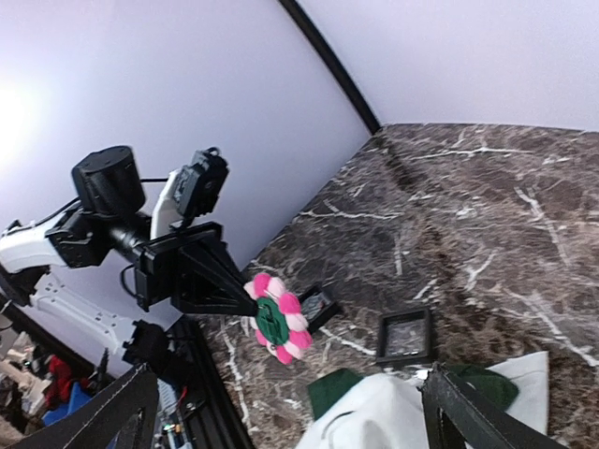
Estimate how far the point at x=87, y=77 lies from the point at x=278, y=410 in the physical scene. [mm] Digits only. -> 725
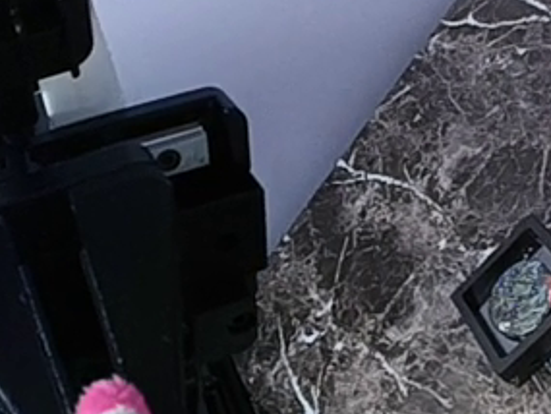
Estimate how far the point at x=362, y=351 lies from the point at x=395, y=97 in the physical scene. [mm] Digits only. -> 240
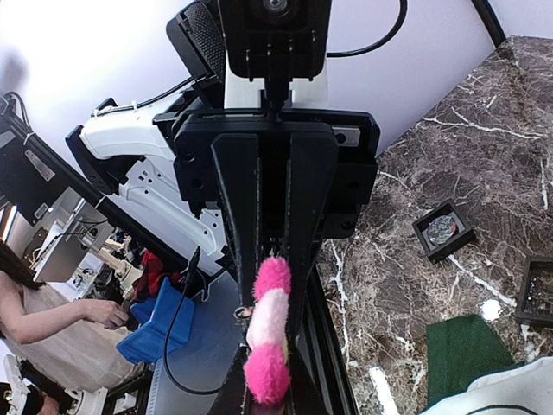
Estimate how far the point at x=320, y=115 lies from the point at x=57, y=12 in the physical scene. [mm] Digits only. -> 679
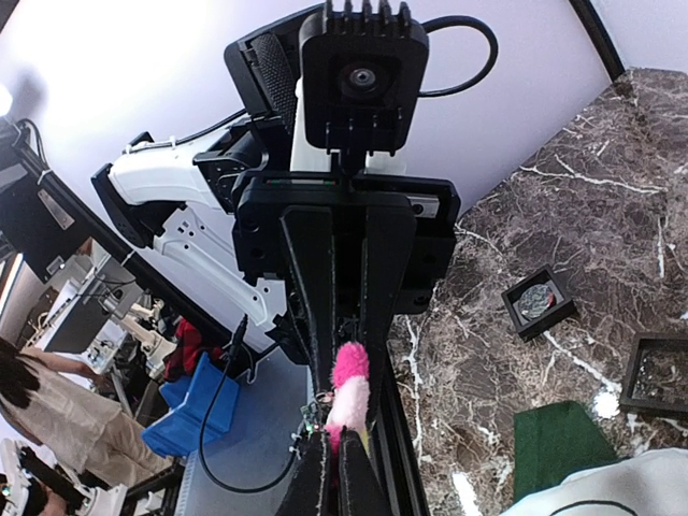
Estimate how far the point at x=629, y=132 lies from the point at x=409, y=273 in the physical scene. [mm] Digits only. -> 519
